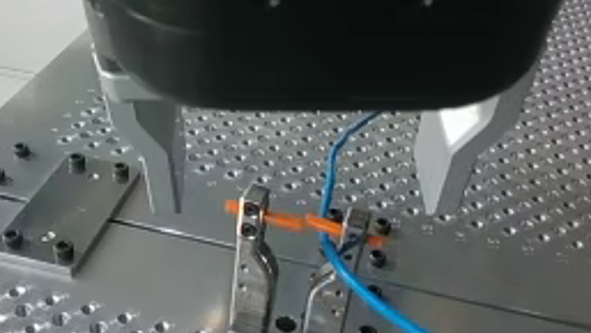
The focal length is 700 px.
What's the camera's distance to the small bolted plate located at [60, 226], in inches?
15.7
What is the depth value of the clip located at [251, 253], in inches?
7.3
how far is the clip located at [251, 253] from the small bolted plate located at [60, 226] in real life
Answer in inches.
9.8
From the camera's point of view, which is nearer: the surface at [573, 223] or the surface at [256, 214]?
surface at [256, 214]
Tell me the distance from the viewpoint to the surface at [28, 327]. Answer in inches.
13.5
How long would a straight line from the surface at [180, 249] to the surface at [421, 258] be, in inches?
5.6
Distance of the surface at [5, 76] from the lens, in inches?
72.5
